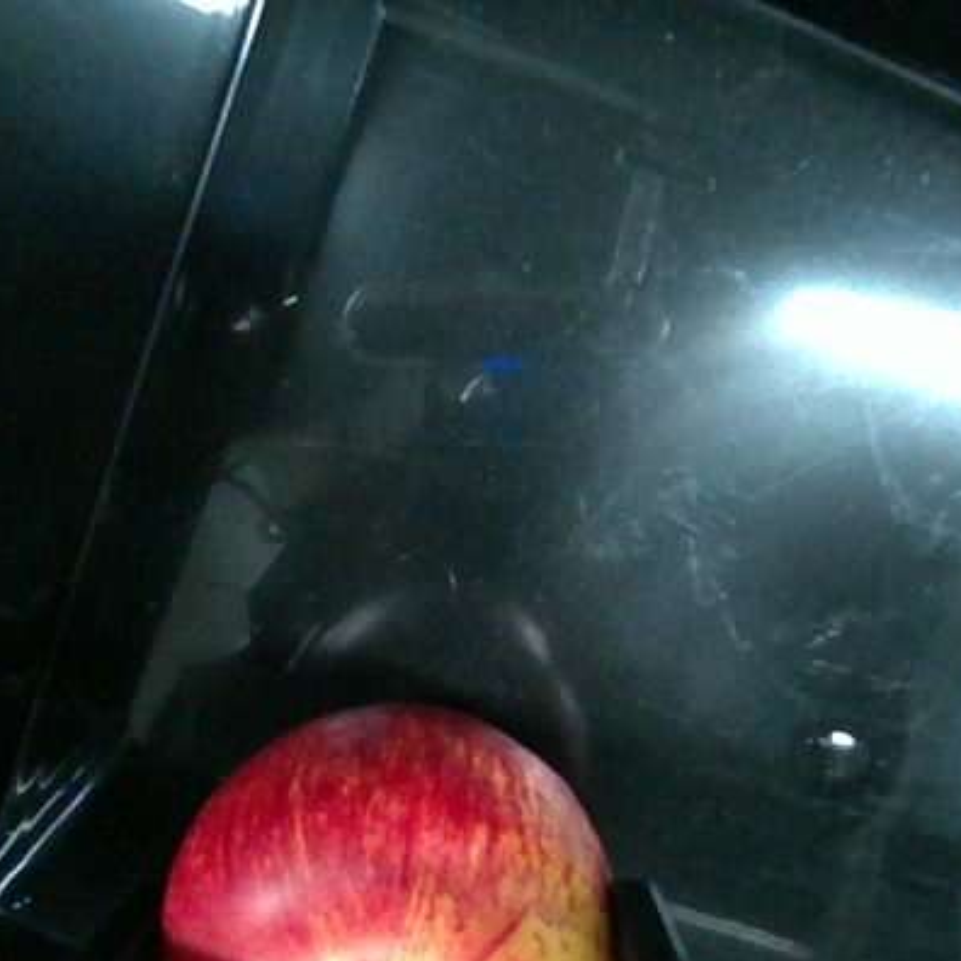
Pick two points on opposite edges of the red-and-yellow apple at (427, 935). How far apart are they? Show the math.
Physical size ≈ 6.6 cm
Edges: (163, 935), (610, 935)
Size in pixels = 610 − 163 = 447 px
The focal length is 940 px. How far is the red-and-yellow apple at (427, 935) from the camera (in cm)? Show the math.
Depth = focal length × physical size ÷ size in pixels = 940 × 6.6 ÷ 447 = 13.9 cm
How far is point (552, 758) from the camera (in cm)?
18.2
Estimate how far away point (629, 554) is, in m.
0.170
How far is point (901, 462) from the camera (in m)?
0.160
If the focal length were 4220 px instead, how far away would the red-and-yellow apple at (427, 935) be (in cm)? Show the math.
Depth = focal length × physical size ÷ size in pixels = 4220 × 6.6 ÷ 447 = 62.3 cm
